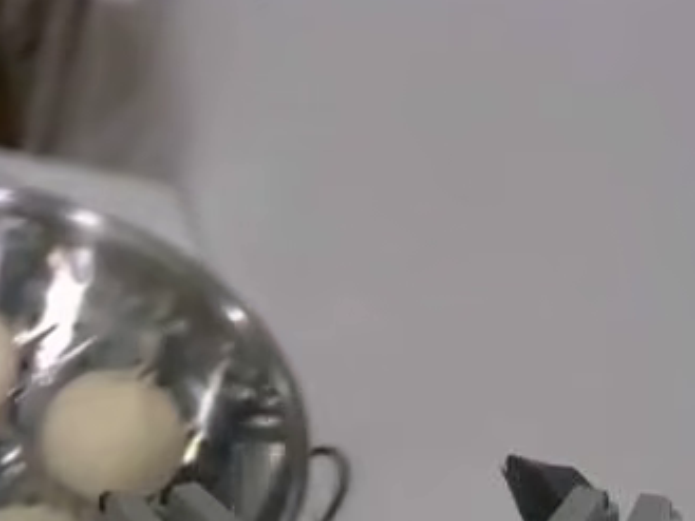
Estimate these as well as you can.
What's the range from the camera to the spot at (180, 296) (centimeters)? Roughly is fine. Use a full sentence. Relative to the camera, the spot at (180, 296) sits at a depth of 42 centimeters.
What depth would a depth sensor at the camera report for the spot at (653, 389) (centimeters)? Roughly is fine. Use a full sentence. Looking through the camera, the spot at (653, 389) is about 37 centimeters away.
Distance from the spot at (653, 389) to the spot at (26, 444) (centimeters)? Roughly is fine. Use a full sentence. A straight line from the spot at (26, 444) to the spot at (653, 389) would be 34 centimeters long.
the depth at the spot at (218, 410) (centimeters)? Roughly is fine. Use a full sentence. The distance from the camera to the spot at (218, 410) is 39 centimeters.
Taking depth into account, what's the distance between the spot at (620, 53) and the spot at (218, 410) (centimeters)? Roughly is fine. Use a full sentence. As the crow flies, the spot at (620, 53) to the spot at (218, 410) is 31 centimeters.
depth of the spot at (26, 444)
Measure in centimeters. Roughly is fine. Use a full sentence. The camera sees the spot at (26, 444) at a depth of 36 centimeters.
